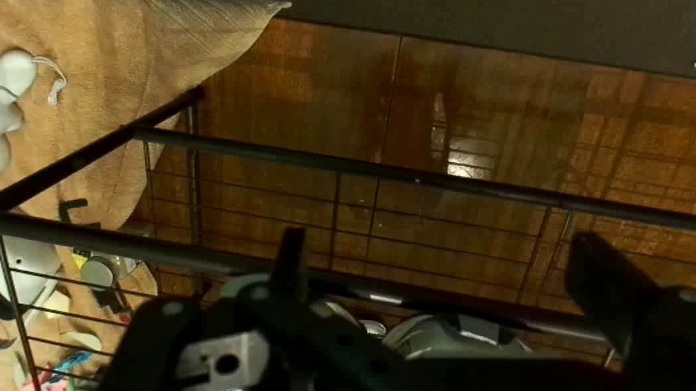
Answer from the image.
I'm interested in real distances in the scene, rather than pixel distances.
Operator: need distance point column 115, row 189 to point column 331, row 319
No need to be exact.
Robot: It comes to 62 centimeters.
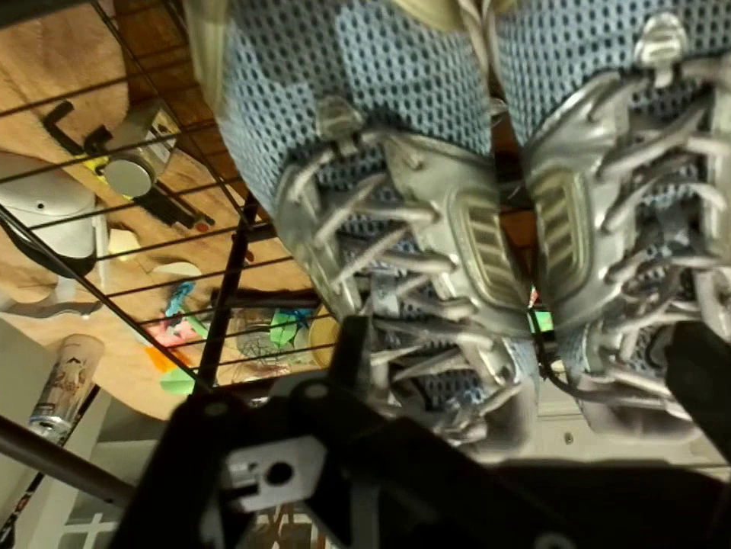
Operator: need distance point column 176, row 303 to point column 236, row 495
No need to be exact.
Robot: It comes to 77 centimeters.
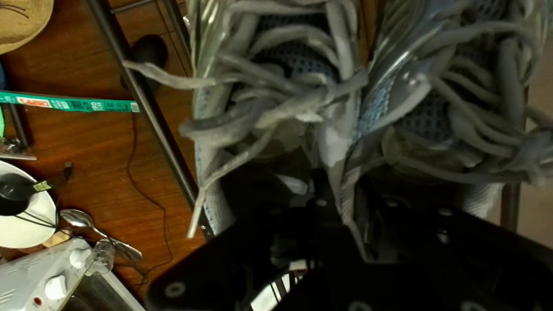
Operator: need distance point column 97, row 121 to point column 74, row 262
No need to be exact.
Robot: It comes to 33 centimeters.
